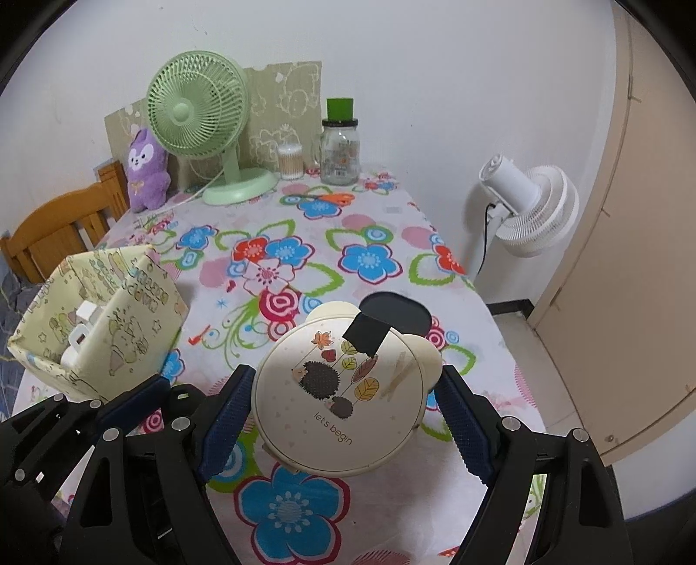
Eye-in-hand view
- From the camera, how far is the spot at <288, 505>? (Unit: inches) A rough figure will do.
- Around 6 inches.
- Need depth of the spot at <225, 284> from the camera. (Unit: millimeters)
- About 310 millimeters from the camera.
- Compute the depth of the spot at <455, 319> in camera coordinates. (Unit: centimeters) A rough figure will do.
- I'd say 28 centimeters.
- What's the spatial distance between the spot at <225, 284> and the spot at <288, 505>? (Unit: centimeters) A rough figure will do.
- The distance is about 26 centimeters.
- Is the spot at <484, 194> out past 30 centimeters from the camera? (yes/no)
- Yes
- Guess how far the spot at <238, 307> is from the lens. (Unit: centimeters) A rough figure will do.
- Maybe 28 centimeters.
